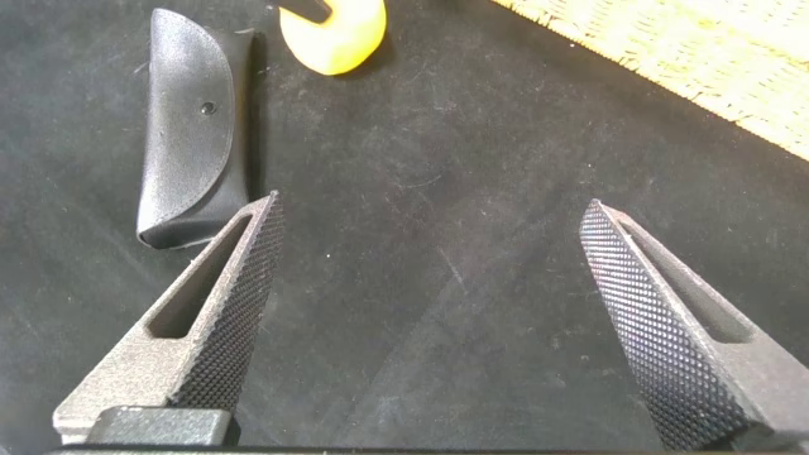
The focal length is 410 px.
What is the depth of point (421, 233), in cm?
27.2
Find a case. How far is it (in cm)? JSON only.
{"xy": [190, 127], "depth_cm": 27.5}
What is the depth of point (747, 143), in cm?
25.8
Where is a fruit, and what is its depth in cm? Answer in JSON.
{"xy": [331, 25], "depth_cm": 26.8}
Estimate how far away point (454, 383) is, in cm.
24.9
